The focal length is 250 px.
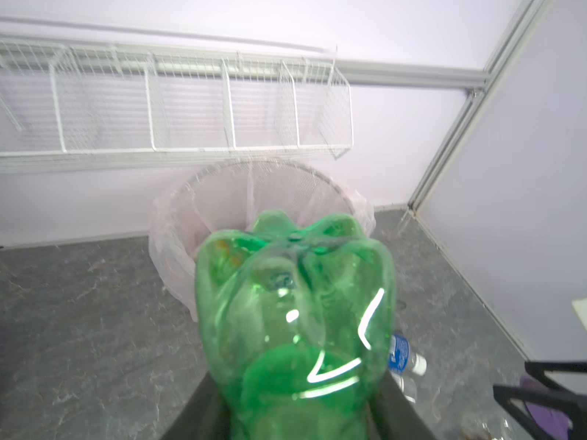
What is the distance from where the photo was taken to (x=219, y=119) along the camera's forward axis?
1.703ft

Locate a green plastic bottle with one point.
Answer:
(294, 305)

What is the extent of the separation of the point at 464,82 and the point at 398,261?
1.479 ft

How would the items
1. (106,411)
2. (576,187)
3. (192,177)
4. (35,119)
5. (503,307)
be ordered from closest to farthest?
(192,177) < (106,411) < (35,119) < (576,187) < (503,307)

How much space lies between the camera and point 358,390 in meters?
0.07

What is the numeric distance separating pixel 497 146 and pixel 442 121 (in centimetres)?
14.8

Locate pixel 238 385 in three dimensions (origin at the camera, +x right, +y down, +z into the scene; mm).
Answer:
(-14, 40, 64)

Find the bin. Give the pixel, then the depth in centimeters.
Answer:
[226,183], 42.5 centimeters

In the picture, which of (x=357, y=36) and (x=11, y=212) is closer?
(x=357, y=36)

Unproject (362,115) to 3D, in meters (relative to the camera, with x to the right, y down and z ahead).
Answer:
(0.173, -0.244, 0.617)

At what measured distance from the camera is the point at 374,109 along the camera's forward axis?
61.4 centimetres

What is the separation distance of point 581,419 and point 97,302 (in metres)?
0.70

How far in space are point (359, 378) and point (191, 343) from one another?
0.50m

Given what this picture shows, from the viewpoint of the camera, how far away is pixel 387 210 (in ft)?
2.79

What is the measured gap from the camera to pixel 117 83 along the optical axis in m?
0.43

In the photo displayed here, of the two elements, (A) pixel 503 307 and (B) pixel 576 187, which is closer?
(B) pixel 576 187

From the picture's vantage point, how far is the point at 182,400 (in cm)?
42.2

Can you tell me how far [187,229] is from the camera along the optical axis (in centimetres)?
35.1

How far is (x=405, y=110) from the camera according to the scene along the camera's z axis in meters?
0.64
